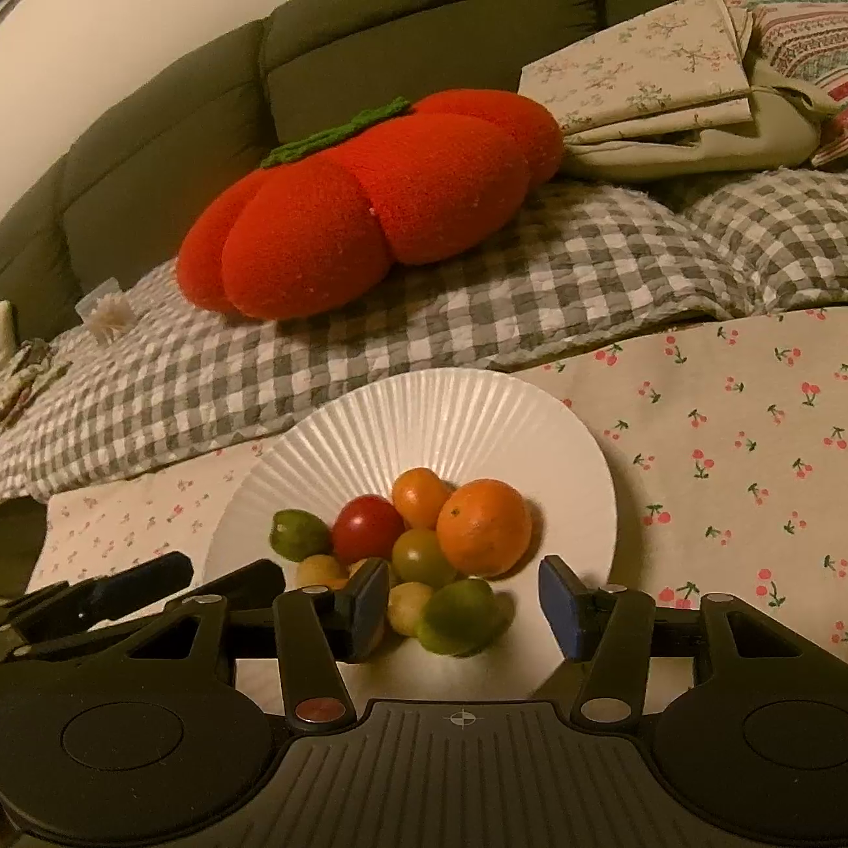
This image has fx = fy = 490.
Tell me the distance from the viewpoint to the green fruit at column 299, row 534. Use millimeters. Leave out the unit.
230
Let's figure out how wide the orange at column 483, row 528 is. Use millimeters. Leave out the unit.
40
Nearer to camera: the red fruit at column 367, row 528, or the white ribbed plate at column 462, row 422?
red fruit
